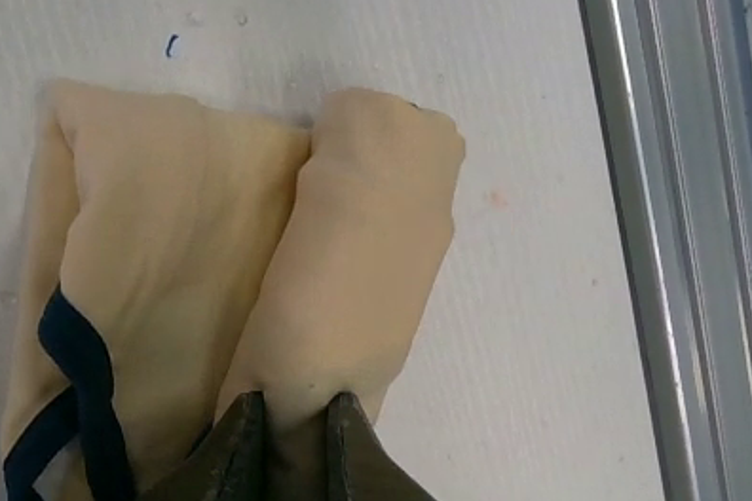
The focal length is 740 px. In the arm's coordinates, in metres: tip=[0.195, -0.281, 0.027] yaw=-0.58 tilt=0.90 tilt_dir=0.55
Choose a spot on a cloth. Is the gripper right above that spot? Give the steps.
Cloth: pixel (207, 264)
Spot straight below the gripper: (300, 401)
Error right in the picture ~ -0.017 m
Error up in the picture ~ 0.027 m
Picture right, in the arm's axes = (cos(yaw), sin(yaw)) = (cos(-0.58), sin(-0.58)) = (0.836, -0.548)
Picture up, in the arm's axes = (-sin(yaw), cos(yaw)) = (0.548, 0.836)
Move = error right * picture right + error up * picture up = -0.017 * (0.836, -0.548) + 0.027 * (0.548, 0.836) = (0.001, 0.032) m
Target = tip + move = (0.195, -0.281) + (0.001, 0.032) = (0.196, -0.249) m
Distance to move = sqrt(0.001**2 + 0.032**2) = 0.032 m
Lined up (within 0.02 m)? 0.032 >= 0.02, so no
